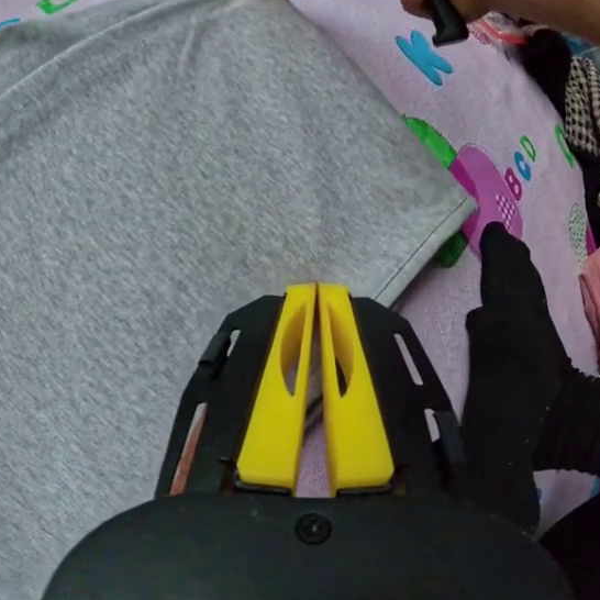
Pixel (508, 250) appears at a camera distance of 27 cm.
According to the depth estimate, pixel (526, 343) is 21 cm from the camera.
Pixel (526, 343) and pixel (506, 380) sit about 4 cm from each other.
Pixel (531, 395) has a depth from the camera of 19 cm.
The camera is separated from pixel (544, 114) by 43 cm.
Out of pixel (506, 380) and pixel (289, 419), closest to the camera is pixel (289, 419).
